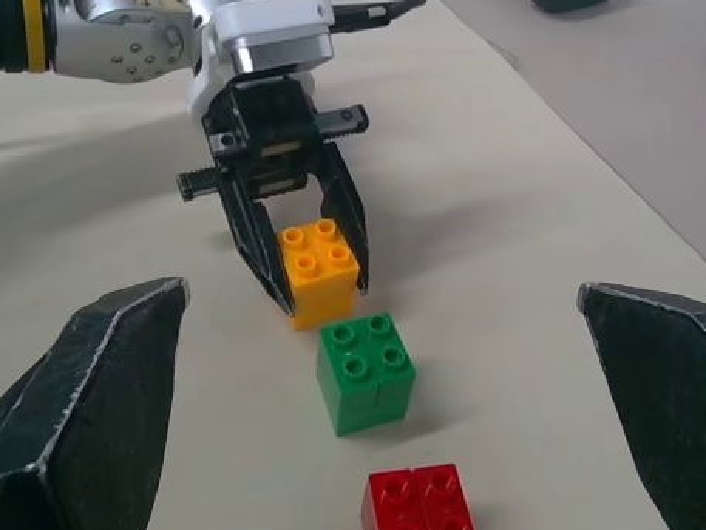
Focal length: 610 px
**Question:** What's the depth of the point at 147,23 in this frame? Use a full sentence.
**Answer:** The point at 147,23 lies at roughly 0.286 m from the camera.

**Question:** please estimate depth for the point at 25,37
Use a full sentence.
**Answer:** From the lens, the point at 25,37 is about 0.275 m away.

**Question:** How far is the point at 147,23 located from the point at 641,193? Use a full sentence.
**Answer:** The actual distance between the point at 147,23 and the point at 641,193 is close to 0.294 m.

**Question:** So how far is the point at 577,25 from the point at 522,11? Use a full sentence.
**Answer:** Going straight from the point at 577,25 to the point at 522,11 covers 0.046 m.

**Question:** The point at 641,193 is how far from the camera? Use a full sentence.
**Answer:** The point at 641,193 appears at a camera distance of 0.370 m.

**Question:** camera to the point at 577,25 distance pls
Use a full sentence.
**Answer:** The range from the camera to the point at 577,25 is 0.507 m.

